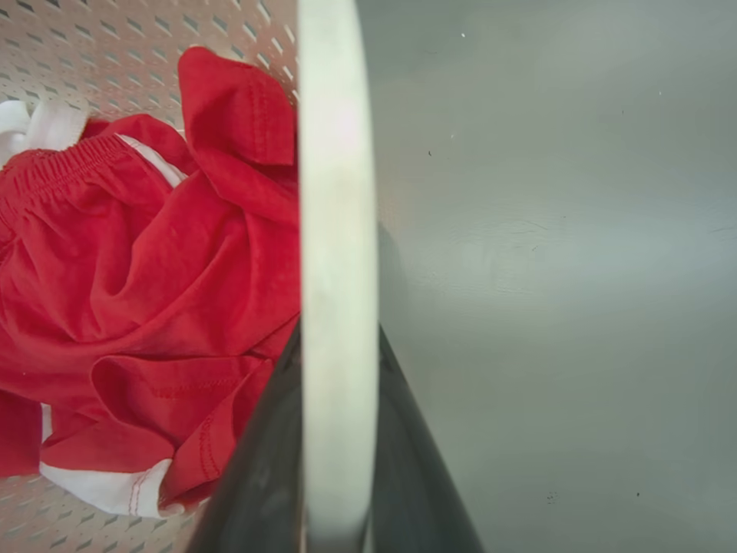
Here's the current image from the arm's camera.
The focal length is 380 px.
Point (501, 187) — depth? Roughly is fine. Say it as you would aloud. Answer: one hundred ninety-nine millimetres
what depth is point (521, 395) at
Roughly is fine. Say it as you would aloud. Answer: one hundred ninety-two millimetres
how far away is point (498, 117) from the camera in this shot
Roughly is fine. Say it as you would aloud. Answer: two hundred two millimetres
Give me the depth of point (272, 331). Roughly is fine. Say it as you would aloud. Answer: one hundred sixty-two millimetres
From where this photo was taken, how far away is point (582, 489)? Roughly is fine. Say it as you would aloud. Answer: one hundred eighty-six millimetres
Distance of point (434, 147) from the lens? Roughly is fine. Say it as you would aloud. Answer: two hundred four millimetres
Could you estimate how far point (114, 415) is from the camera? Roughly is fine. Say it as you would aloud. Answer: one hundred fifty-one millimetres
